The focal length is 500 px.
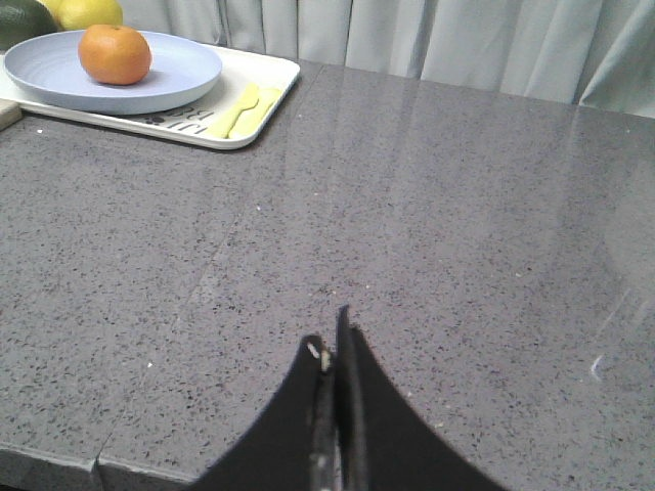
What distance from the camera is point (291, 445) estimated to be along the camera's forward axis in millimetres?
71

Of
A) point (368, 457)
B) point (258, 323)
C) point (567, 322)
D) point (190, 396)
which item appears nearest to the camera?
point (368, 457)

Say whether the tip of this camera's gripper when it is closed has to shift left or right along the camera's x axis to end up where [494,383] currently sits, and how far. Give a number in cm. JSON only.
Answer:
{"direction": "right", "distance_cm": 9.8}

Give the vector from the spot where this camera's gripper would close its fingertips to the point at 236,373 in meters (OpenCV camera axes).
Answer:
(-0.052, 0.047, 0.169)

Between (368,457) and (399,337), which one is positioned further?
(399,337)

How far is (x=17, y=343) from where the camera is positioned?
286 millimetres

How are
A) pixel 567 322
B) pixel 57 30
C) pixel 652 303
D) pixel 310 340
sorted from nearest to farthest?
1. pixel 310 340
2. pixel 567 322
3. pixel 652 303
4. pixel 57 30

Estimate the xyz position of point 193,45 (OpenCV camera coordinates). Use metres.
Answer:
(-0.167, -0.242, 0.652)

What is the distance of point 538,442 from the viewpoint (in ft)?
0.894

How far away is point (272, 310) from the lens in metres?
0.328

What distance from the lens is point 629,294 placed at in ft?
1.259

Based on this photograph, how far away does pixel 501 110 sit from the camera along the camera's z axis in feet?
2.182

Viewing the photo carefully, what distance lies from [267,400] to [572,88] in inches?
25.31

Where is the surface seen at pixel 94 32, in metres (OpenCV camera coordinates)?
(-0.241, -0.212, 0.534)

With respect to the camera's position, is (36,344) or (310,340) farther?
(36,344)

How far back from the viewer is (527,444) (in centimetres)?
27.1

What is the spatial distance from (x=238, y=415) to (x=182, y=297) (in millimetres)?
96

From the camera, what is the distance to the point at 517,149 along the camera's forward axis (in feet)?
1.878

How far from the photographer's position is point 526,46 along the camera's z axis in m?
0.692

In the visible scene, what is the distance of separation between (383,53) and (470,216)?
373mm

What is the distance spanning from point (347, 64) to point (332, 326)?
520mm

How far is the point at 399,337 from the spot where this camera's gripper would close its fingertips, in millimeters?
212

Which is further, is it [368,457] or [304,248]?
[304,248]

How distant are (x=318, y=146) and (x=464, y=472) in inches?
18.69

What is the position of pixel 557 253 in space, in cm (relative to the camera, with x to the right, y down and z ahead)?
(19.1, 1.6, 41.7)

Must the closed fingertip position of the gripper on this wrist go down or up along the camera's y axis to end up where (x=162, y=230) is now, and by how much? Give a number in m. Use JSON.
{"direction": "up", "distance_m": 0.034}

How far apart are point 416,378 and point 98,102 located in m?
0.390
